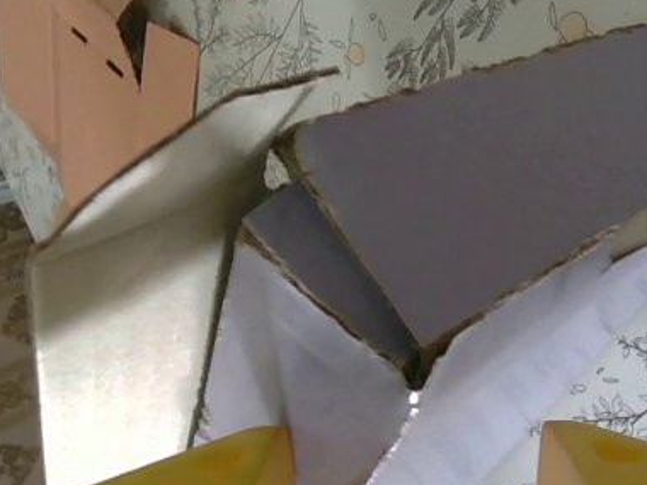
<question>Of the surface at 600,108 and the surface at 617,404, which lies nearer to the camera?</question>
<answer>The surface at 600,108</answer>
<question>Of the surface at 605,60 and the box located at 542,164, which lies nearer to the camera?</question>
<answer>The box located at 542,164</answer>
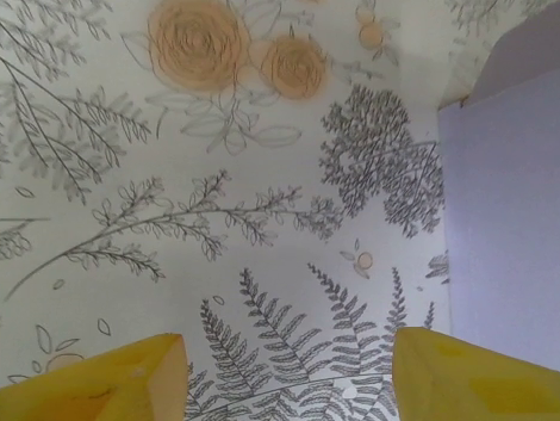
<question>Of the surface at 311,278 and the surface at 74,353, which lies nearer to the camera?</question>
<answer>The surface at 74,353</answer>
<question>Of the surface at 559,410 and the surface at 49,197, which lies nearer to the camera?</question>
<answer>The surface at 559,410</answer>
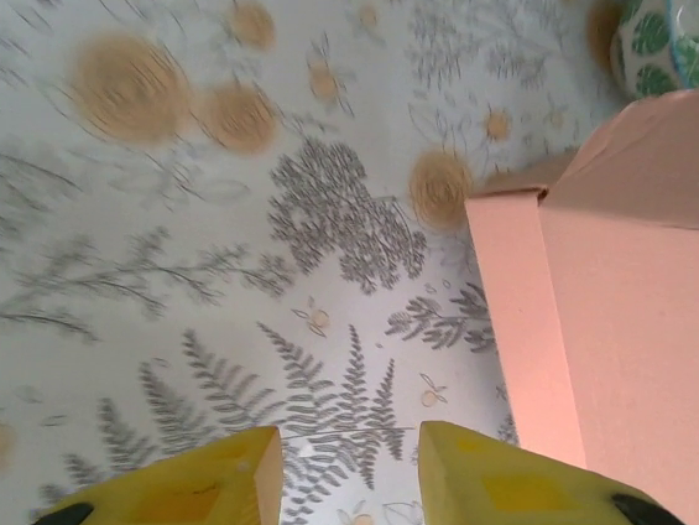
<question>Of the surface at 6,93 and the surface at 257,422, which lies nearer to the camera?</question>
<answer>The surface at 6,93</answer>
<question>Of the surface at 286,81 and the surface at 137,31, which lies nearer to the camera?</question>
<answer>The surface at 137,31</answer>
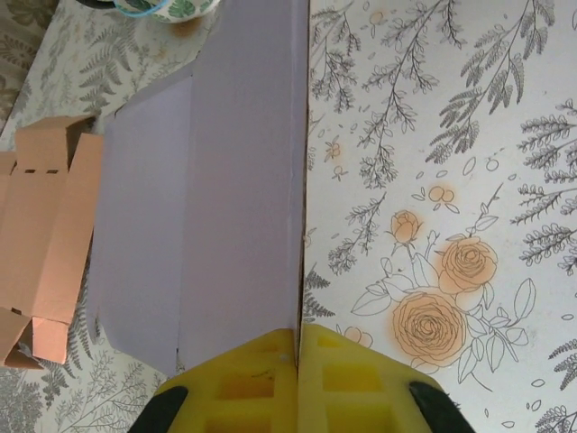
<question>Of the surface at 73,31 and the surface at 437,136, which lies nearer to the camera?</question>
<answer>The surface at 437,136</answer>
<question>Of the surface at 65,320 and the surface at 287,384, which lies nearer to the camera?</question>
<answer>The surface at 287,384</answer>
